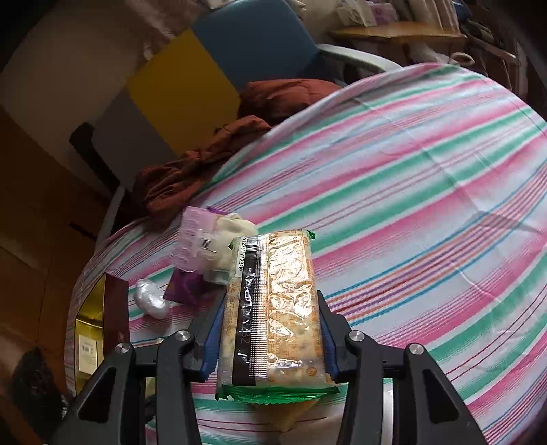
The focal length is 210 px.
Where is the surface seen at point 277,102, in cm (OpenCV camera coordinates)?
(2.0, -32.7, 42.7)

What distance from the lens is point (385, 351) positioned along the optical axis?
0.068 meters

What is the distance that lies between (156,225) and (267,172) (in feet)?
0.803

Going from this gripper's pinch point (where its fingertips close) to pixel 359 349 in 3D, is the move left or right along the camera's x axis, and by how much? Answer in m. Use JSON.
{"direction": "right", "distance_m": 0.034}

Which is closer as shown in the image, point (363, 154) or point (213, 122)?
point (363, 154)

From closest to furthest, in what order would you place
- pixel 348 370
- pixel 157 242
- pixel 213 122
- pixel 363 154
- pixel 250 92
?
pixel 348 370 → pixel 363 154 → pixel 157 242 → pixel 250 92 → pixel 213 122

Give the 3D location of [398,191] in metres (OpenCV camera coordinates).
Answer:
(0.132, -0.048, 0.181)

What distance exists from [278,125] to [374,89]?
7.60 inches

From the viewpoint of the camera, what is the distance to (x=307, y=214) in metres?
0.224

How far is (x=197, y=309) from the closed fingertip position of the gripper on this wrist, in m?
0.140

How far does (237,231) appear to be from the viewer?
206mm

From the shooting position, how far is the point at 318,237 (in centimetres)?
20.5

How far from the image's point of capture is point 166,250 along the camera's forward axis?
31.6 centimetres

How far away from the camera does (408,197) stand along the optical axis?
0.568 feet

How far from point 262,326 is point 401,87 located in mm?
419

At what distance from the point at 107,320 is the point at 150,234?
0.628 ft

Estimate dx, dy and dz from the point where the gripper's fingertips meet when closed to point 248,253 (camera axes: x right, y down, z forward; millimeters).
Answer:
(-14, -28, -1)

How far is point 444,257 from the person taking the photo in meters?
0.132

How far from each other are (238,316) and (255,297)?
0.013 meters

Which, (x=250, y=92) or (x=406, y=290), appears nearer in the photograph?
(x=406, y=290)

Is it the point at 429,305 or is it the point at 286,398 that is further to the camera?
the point at 429,305

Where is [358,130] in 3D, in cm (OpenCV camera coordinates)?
(12.3, -14.9, 24.4)

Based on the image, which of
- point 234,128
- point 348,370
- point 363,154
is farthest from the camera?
point 234,128

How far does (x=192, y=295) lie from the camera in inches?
8.69

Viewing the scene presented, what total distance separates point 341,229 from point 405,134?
0.542 feet

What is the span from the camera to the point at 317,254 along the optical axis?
0.196m

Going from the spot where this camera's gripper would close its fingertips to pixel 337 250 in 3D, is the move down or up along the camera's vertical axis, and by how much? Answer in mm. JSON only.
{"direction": "up", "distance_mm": 26}
